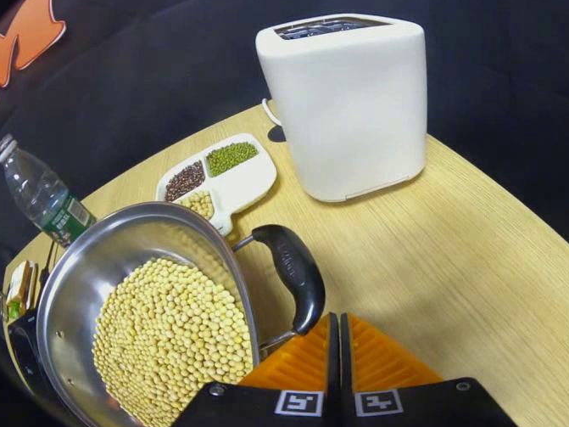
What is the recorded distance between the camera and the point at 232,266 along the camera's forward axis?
15.9cm

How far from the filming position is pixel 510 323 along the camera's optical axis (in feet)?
0.423

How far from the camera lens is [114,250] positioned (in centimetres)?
24.9

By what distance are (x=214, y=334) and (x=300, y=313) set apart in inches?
4.34

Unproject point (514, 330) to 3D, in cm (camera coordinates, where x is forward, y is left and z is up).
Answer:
(12.4, -15.5, -10.0)

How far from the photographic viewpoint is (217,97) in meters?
0.522

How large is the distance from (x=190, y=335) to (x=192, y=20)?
0.566 m

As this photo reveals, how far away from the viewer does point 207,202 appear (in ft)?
0.961

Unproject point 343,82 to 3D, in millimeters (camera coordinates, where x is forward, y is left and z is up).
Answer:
(155, -35, 96)

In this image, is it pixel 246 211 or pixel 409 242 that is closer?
pixel 409 242

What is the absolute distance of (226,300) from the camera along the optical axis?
0.210m

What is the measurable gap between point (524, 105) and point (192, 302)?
30.29 inches

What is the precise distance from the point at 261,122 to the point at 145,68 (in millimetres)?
315

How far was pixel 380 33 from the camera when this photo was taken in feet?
0.429

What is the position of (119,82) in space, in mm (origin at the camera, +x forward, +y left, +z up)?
(442, 369, 298)

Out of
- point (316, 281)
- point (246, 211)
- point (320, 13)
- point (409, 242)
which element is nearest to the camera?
point (316, 281)

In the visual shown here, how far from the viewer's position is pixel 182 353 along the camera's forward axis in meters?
0.189

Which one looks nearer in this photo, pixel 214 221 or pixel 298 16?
pixel 214 221

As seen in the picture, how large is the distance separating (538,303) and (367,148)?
196mm

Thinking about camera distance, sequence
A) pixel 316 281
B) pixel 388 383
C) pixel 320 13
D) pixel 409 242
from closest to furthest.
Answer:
pixel 388 383 < pixel 316 281 < pixel 409 242 < pixel 320 13

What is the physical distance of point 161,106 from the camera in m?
0.510

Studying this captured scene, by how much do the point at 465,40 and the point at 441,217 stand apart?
1.948 ft
